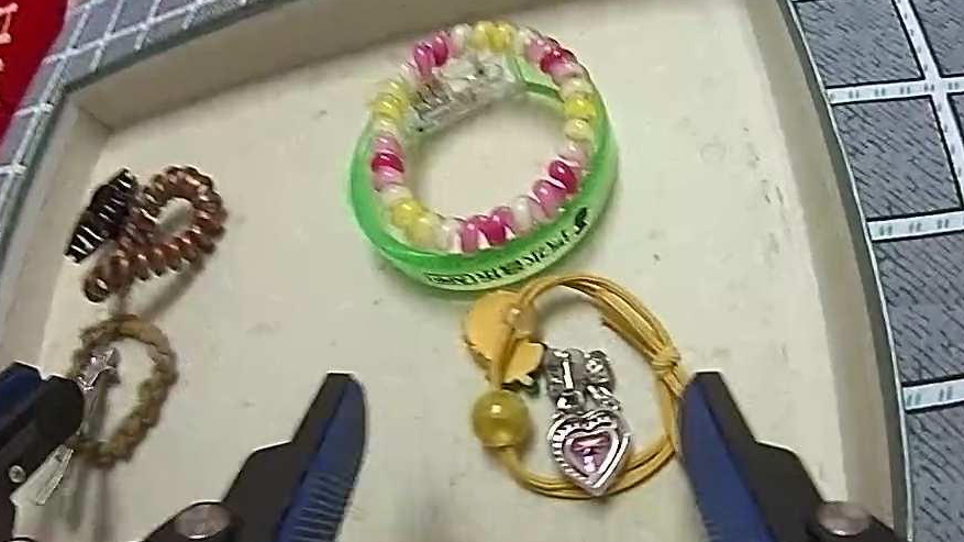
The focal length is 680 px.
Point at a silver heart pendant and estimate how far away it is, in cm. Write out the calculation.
Pixel: (589, 448)
Endpoints: (551, 454), (628, 454)
Apparent span = 628 - 551 = 77 px
True span: about 1.7 cm
Distance = focal length * true span / apparent span = 680 * 1.7 / 77 = 15.0 cm
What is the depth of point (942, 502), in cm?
11.5
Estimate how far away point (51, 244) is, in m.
0.24
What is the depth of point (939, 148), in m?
0.15
